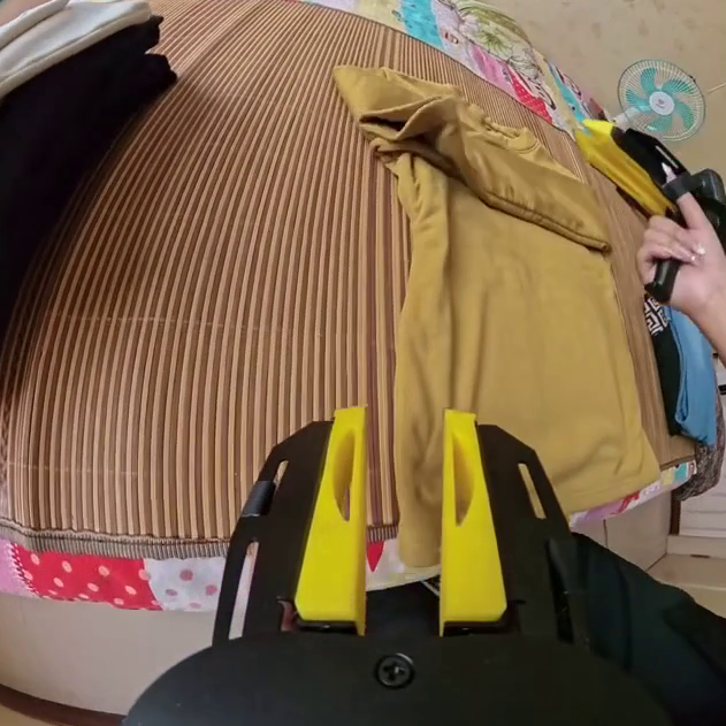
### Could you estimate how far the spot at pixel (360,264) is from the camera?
338 mm

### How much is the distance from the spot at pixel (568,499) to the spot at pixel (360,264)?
397 mm

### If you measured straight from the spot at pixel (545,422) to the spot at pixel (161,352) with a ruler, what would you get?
423 mm

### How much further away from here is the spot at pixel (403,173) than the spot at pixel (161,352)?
126 mm

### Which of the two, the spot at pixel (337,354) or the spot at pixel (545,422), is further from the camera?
the spot at pixel (545,422)

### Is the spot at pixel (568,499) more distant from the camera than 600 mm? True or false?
false

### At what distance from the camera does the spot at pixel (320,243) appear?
332 mm

